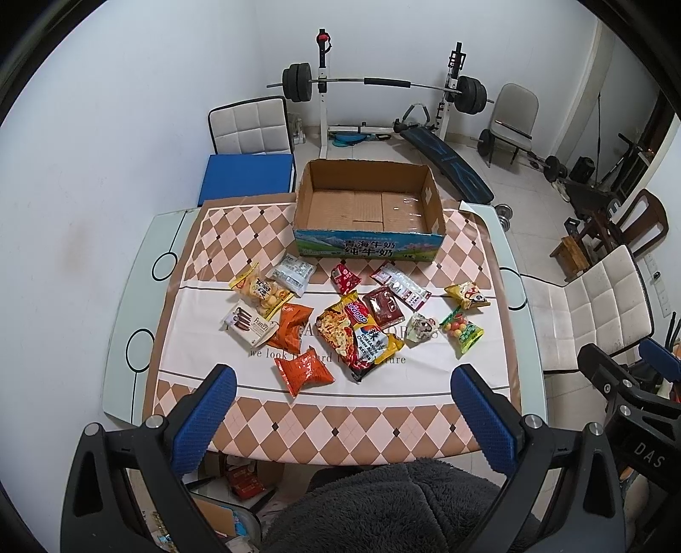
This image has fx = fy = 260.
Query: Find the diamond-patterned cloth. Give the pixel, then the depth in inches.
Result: <341, 421>, 17.6 in
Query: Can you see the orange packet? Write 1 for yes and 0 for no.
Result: 1
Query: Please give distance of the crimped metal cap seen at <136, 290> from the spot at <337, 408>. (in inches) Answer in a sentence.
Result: This photo doesn't show any crimped metal cap.
